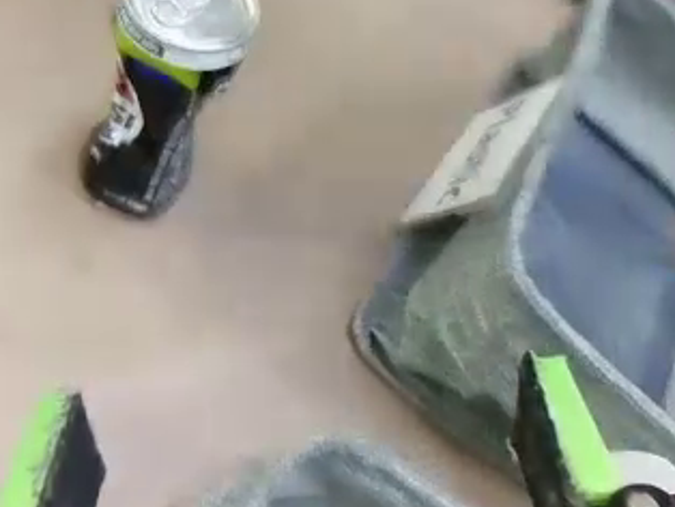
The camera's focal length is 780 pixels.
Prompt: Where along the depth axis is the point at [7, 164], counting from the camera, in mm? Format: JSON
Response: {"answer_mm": 358}

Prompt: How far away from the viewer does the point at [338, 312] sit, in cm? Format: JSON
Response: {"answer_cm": 39.6}

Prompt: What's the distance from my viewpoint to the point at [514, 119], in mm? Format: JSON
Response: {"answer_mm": 430}

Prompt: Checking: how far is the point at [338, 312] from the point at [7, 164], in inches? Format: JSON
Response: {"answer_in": 7.2}

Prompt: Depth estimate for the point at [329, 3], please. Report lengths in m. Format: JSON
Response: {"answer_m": 0.486}

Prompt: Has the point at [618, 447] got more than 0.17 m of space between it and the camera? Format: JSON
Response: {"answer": true}

